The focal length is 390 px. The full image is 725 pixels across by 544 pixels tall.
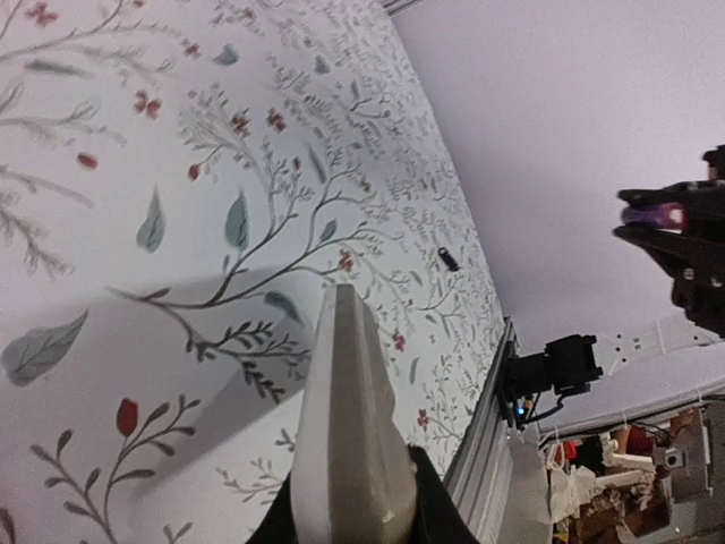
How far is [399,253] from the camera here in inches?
12.65

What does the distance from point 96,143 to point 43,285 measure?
55mm

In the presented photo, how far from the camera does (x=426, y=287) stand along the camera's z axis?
0.36 meters

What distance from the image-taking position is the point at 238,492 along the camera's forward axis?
0.393 ft

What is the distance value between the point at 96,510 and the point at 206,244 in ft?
0.35

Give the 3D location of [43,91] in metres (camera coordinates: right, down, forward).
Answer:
(-0.108, -0.060, 0.092)

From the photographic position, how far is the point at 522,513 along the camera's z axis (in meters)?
0.46

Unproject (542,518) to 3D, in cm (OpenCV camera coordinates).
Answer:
(36.1, 49.7, 59.4)

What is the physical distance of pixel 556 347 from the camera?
50.8 centimetres

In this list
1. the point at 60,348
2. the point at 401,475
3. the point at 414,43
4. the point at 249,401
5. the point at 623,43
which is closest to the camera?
the point at 401,475

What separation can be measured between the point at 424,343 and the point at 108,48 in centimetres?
29.2

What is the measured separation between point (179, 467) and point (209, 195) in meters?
0.11

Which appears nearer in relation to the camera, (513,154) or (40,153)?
(40,153)

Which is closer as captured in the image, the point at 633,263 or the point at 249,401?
the point at 249,401

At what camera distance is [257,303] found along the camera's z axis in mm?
162

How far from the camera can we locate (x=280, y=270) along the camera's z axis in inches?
7.19

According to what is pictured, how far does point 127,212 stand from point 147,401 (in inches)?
2.53

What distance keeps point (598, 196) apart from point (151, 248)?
2.462ft

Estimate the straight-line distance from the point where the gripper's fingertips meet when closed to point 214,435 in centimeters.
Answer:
5.9

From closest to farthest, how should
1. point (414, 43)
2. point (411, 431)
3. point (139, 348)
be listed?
point (139, 348)
point (411, 431)
point (414, 43)

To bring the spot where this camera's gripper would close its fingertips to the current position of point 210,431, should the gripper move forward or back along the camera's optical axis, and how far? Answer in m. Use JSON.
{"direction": "forward", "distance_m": 0.027}

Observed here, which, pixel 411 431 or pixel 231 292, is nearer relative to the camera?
pixel 231 292

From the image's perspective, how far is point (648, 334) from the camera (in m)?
0.42

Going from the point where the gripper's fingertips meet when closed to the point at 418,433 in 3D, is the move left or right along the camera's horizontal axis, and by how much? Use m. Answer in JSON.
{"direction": "right", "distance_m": 0.042}

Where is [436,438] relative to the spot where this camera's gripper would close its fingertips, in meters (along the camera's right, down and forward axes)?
(0.061, 0.083, 0.187)

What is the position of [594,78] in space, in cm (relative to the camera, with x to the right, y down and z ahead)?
(46.0, -36.9, 60.0)

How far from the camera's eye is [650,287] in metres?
0.61
